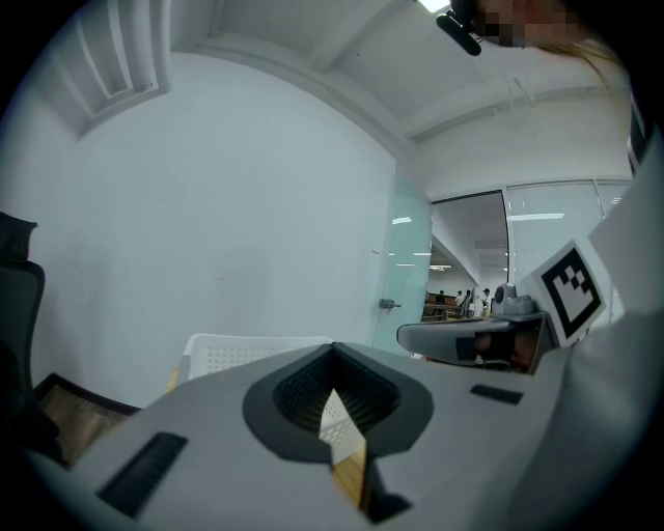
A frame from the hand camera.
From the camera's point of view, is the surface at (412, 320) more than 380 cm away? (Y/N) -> N.
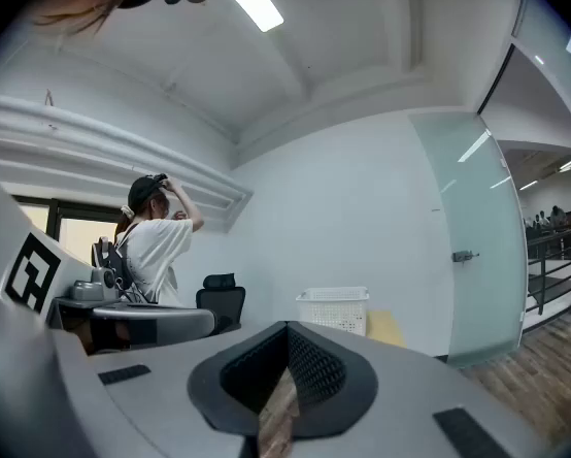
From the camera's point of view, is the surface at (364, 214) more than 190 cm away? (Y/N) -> N.
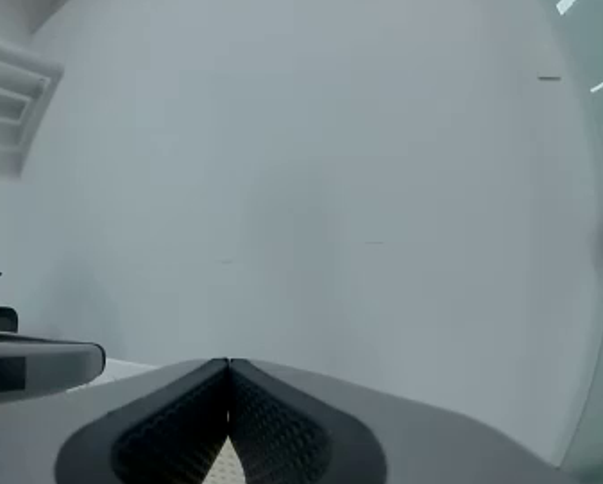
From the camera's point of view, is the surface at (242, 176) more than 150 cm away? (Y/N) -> N.
